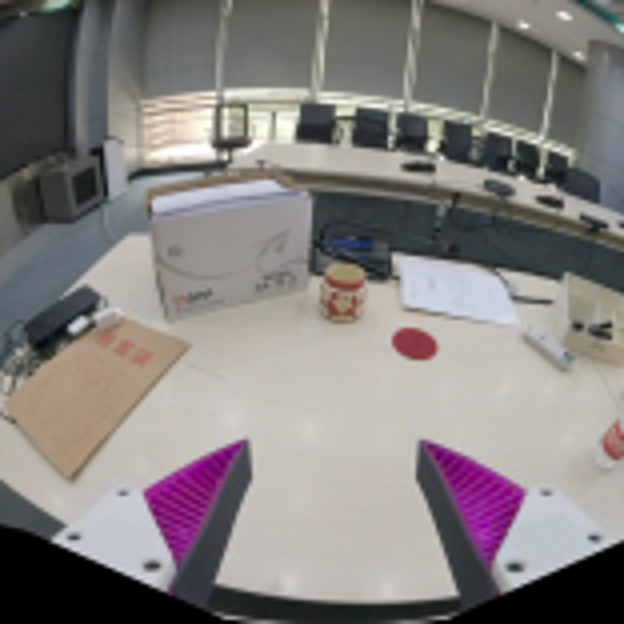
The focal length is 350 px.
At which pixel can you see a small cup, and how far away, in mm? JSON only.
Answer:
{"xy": [342, 290], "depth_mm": 643}

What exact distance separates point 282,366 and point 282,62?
4833 mm

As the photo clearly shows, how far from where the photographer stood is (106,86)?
2.948 metres

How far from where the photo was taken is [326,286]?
66.7cm

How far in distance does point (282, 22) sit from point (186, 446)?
5156mm

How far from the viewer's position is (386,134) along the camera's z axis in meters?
4.260

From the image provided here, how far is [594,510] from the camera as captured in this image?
0.329 metres

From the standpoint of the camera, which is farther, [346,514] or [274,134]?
[274,134]

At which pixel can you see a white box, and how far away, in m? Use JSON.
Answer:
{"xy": [234, 246], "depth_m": 0.631}

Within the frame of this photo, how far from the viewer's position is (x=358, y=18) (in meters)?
3.506

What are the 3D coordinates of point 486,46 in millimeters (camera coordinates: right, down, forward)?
(2584, -4163, 3658)

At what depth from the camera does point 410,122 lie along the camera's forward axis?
425.6 cm

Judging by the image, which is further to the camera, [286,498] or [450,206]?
[450,206]

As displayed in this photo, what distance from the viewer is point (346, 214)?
2.157 meters

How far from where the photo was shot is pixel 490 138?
434.7 centimetres

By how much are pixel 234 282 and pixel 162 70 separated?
4940 mm

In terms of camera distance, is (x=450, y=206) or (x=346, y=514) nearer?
(x=346, y=514)

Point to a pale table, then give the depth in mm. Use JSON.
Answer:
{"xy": [330, 430], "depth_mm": 486}

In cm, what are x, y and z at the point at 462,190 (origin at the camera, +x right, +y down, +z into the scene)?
(82.1, -68.2, 172.9)

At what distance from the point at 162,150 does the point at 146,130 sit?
0.429 meters
